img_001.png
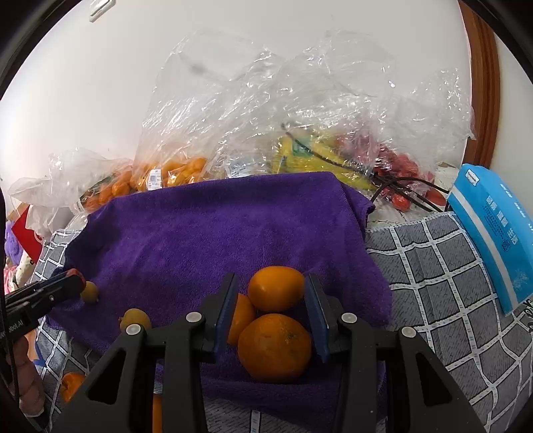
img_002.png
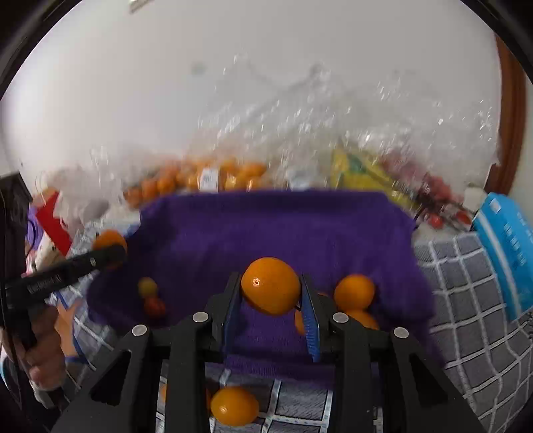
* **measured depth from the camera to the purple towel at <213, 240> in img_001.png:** 20.6 cm.
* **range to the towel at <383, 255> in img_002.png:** 18.6 cm.
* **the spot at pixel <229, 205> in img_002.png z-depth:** 27.9 cm.
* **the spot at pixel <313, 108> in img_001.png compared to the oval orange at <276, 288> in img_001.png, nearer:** The oval orange at <276, 288> in img_001.png.
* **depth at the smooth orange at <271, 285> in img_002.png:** 10.1 cm.
